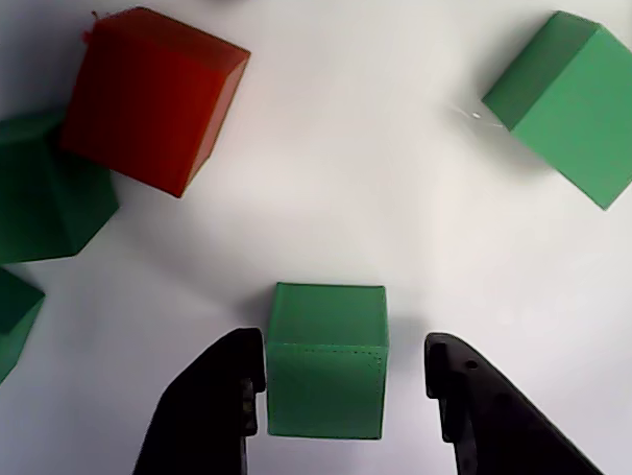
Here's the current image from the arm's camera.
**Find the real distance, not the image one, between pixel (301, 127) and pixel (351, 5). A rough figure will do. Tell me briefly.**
About 1 inch.

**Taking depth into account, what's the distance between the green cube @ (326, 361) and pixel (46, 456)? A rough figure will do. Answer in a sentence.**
I'd say 4 inches.

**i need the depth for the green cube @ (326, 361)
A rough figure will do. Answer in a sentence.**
Its depth is about 4 inches.

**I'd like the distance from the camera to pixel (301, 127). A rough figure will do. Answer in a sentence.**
I'd estimate 4 inches.

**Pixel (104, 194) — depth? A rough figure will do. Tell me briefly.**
Roughly 4 inches from the viewpoint.

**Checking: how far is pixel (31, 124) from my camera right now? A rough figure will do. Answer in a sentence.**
I'd say 3 inches.

